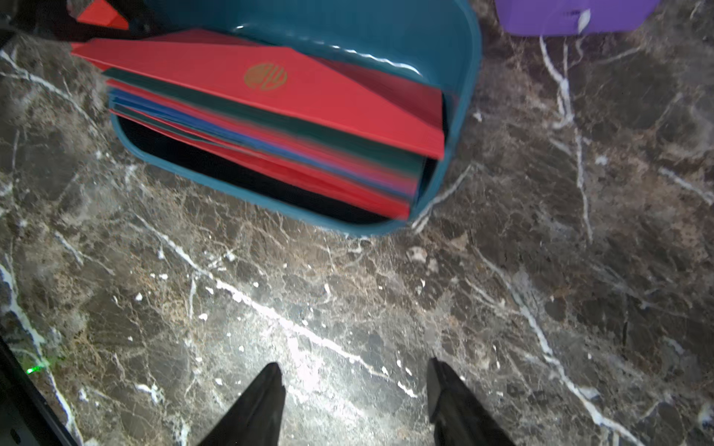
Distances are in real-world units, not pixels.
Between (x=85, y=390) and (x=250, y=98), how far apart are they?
306 millimetres

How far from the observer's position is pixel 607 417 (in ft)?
0.610

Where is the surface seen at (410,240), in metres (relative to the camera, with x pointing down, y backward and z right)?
(0.009, -0.214, 0.049)

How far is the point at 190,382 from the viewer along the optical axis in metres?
0.226

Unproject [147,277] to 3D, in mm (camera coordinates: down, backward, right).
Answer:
(43, -241, -199)

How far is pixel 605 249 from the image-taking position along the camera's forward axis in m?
0.196

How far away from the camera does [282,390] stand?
93 mm

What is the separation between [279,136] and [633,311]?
11.17 inches

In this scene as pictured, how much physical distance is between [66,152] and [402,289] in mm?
371

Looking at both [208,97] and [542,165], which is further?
[542,165]

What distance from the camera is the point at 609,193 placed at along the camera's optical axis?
199mm

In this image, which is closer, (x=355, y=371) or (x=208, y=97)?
(x=208, y=97)

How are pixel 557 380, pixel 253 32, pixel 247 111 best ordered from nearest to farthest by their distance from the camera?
1. pixel 247 111
2. pixel 557 380
3. pixel 253 32

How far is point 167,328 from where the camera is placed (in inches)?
9.20

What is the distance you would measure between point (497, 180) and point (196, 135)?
23.1 centimetres

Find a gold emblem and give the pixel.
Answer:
[262, 76]

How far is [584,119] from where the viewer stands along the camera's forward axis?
206 mm

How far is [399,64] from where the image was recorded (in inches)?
8.67
